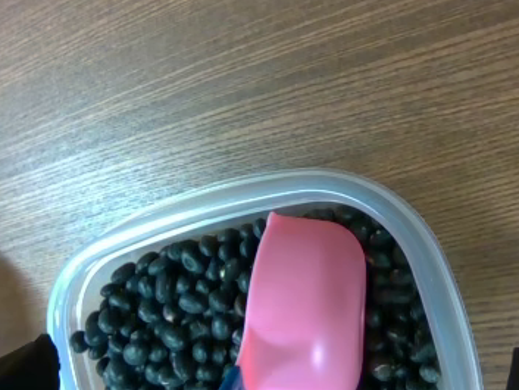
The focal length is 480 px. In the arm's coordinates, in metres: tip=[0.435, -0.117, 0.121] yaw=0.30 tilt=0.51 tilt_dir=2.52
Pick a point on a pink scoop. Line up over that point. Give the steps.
Pink scoop: pixel (300, 356)
Where the gripper would land: (362, 283)
Error right in the image ≈ -0.016 m
Error up in the image ≈ -0.021 m
Image right, in the arm's axes = (cos(yaw), sin(yaw)) = (cos(0.30), sin(0.30)) = (0.955, 0.296)
Image up, in the arm's axes = (-sin(yaw), cos(yaw)) = (-0.296, 0.955)
Move = error right × image right + error up × image up = -0.016 × (0.955, 0.296) + (-0.021) × (-0.296, 0.955) = (-0.009, -0.025) m
New position = tip + move = (0.435, -0.117) + (-0.009, -0.025) = (0.426, -0.142) m
Distance to move = √((-0.009)² + (-0.025)²) = 0.027 m
Already lined up (within 0.02 m)? 0.027 ≥ 0.02, so no
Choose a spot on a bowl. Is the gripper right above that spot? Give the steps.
Bowl: pixel (238, 200)
Where the gripper would land: (362, 283)
Error right in the image ≈ -0.041 m
Error up in the image ≈ 0.029 m
Image right, in the arm's axes = (cos(yaw), sin(yaw)) = (cos(0.30), sin(0.30)) = (0.955, 0.296)
Image up, in the arm's axes = (-sin(yaw), cos(yaw)) = (-0.296, 0.955)
Move = error right × image right + error up × image up = -0.041 × (0.955, 0.296) + 0.029 × (-0.296, 0.955) = (-0.048, 0.016) m
New position = tip + move = (0.435, -0.117) + (-0.048, 0.016) = (0.387, -0.101) m
Distance to move = √((-0.048)² + 0.016²) = 0.051 m
Lined up (within 0.02 m)? 0.051 ≥ 0.02, so no
